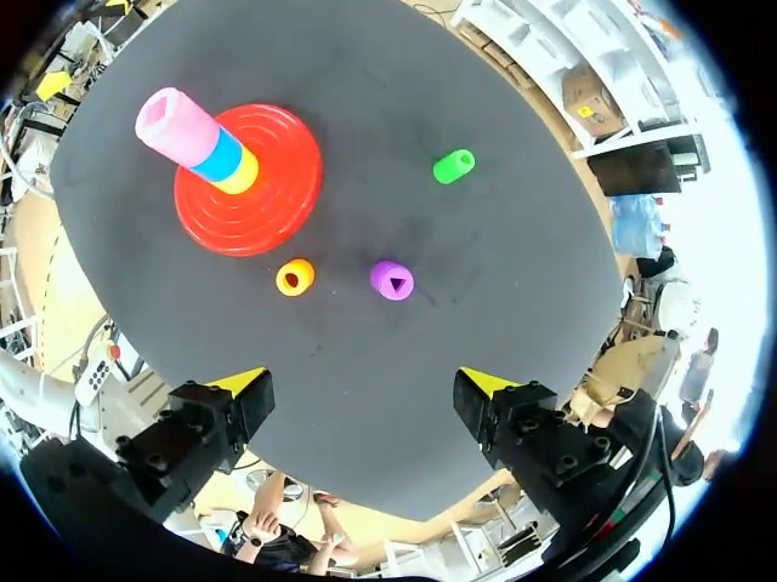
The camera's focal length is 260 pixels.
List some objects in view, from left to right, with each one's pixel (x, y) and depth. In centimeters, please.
1. blue cylinder: [226, 158], 15.3 cm
2. yellow cylinder: [245, 175], 19.8 cm
3. red round plate: [259, 220], 22.9 cm
4. yellow cylinder: [296, 275], 22.8 cm
5. purple cylinder: [390, 279], 22.6 cm
6. green cylinder: [453, 166], 23.1 cm

